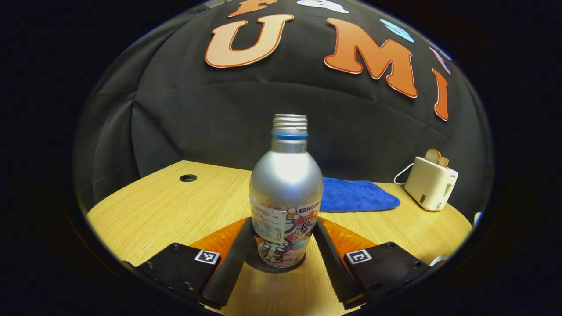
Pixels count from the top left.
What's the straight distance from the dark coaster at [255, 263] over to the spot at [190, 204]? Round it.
19 centimeters
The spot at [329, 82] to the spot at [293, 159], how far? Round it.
35 centimeters
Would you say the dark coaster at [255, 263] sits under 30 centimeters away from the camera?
yes
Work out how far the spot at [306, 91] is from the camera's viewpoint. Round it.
33 centimeters
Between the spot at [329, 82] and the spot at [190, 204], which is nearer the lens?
the spot at [190, 204]
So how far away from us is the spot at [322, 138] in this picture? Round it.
39 centimeters
